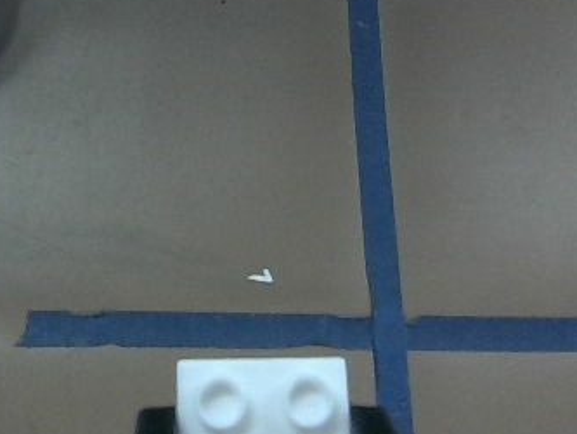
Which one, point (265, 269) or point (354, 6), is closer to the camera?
point (265, 269)

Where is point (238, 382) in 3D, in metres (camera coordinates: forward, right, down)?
(0.152, -0.010, 0.031)

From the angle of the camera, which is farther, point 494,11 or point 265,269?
point 494,11

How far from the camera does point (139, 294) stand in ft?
0.756

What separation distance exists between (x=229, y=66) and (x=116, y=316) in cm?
8.6

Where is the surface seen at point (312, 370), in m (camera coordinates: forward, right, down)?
(0.155, 0.004, 0.029)

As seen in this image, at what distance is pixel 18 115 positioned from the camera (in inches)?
9.34

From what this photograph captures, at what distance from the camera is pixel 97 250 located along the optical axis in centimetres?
23.1

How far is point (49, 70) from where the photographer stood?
0.796 ft

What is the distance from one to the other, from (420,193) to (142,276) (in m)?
0.088

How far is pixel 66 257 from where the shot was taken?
22.9 centimetres

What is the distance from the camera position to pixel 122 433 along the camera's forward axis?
220mm

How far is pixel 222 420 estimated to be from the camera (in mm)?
150

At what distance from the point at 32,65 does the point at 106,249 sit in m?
0.063

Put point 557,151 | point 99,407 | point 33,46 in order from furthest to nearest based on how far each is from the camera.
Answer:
point 557,151, point 33,46, point 99,407

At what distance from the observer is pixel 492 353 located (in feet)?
0.801

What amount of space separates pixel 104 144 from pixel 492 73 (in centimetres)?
12.8

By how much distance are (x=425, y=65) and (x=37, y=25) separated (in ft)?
0.411

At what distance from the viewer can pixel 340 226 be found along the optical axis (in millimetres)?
246

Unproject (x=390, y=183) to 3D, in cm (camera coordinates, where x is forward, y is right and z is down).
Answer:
(25.3, 3.1, -1.1)

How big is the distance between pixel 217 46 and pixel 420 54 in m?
0.066

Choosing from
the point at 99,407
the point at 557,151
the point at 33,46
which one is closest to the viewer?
the point at 99,407
